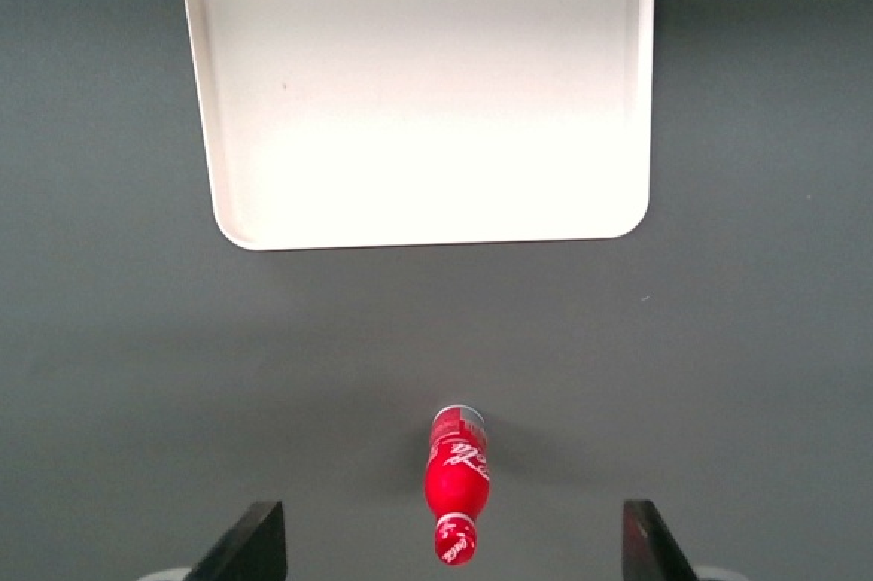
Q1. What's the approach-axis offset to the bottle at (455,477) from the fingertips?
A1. 27.0 centimetres

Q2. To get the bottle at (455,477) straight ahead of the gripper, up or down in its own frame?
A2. down

